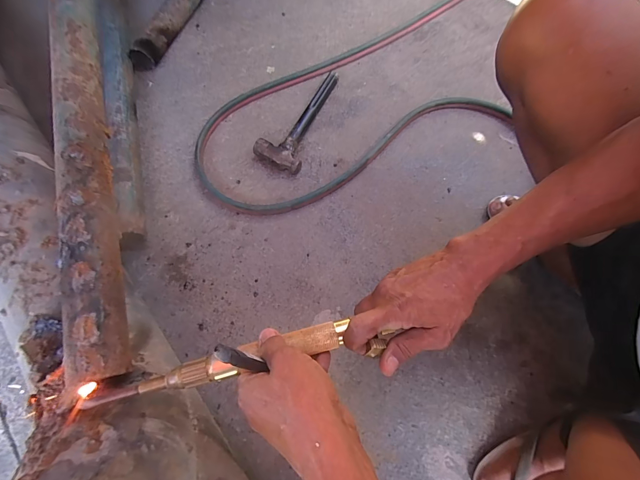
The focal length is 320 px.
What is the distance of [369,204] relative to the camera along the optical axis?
0.64m

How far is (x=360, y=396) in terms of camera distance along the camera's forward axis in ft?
1.69

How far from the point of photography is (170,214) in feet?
2.12

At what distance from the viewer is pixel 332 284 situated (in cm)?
58.4

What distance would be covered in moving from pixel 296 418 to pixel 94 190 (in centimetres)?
36.8

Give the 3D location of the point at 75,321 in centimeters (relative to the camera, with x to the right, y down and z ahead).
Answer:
(-25.9, 8.7, 33.8)

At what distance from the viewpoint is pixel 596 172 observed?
0.927ft

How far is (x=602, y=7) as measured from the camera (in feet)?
0.92

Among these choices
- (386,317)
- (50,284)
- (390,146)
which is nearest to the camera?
(386,317)

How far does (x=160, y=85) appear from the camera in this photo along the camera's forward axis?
0.77 meters

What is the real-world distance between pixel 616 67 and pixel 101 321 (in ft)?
1.86

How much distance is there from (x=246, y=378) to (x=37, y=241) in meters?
0.41

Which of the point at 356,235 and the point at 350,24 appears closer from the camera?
the point at 356,235

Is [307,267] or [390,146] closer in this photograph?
[307,267]

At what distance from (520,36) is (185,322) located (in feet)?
2.02

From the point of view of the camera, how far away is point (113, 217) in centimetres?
40.7

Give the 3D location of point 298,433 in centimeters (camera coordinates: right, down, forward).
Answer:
(-1.5, 13.3, 21.9)

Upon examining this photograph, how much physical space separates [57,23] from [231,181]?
1.133 ft

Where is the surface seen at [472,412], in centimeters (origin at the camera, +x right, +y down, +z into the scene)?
(24.0, 27.1, 49.9)

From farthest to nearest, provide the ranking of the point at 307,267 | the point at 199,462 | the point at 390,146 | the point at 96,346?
the point at 390,146
the point at 307,267
the point at 199,462
the point at 96,346

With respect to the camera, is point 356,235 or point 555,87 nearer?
point 555,87

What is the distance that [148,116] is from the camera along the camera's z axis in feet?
2.44

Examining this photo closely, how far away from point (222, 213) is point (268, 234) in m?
0.11
